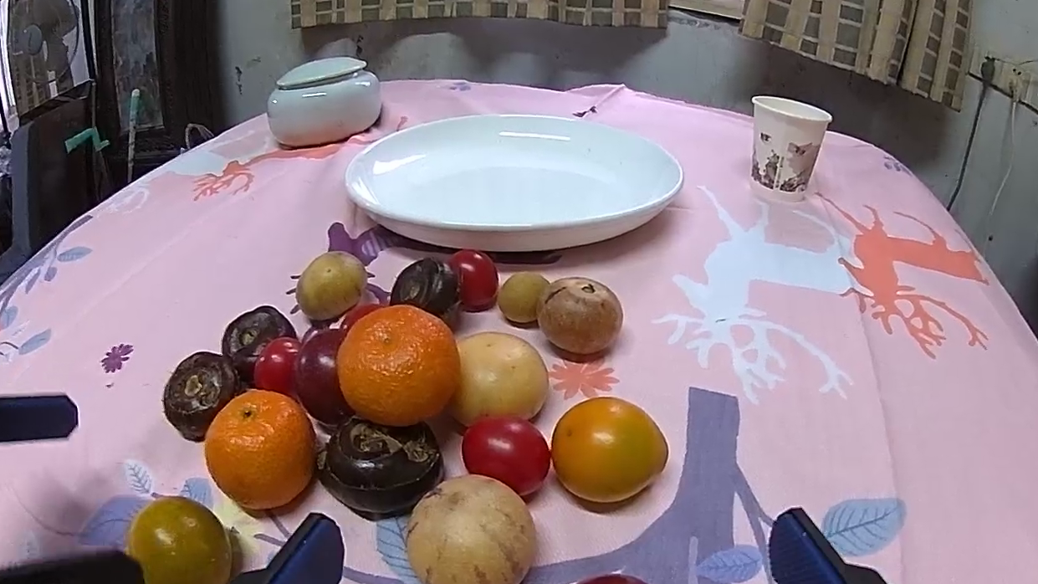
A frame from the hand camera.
(1) After a top-bottom mirror of this image, would the paper cup sit in the right or left half?
Solution: right
(2) Which vertical edge of the frame is the closest one to the paper cup, left or right?
Solution: right
(3) Suppose the photo is turned upside down. Does the pale ceramic jar end up nearer the bottom than the yellow tomato seen at 608,448?
Solution: yes
(4) Measuring distance in pixels from the image's bottom edge, which of the pale ceramic jar or the yellow tomato seen at 608,448 is closer?
Solution: the yellow tomato
(5) Swiping on a touchscreen showing this image from the yellow tomato seen at 608,448 straight over to the pale ceramic jar, would the swipe go left or right?
Solution: left
(6) If the pale ceramic jar and the yellow tomato seen at 608,448 traded places, would the pale ceramic jar then be on the left or right of the yellow tomato seen at 608,448 in the photo?
Solution: right
